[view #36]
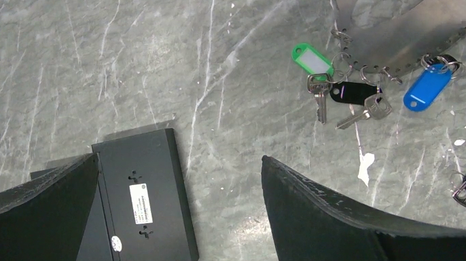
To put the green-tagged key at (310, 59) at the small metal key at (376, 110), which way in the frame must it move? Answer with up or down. down
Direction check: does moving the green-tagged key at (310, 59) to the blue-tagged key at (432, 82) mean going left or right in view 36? right
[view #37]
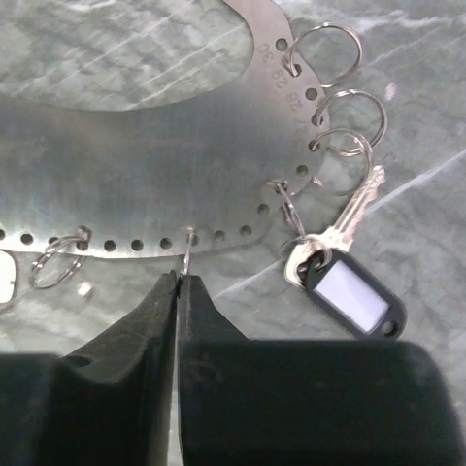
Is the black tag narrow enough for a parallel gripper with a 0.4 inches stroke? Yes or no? no
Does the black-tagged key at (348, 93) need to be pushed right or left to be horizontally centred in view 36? left
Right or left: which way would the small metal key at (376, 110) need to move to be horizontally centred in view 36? left
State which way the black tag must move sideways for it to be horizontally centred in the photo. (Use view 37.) left
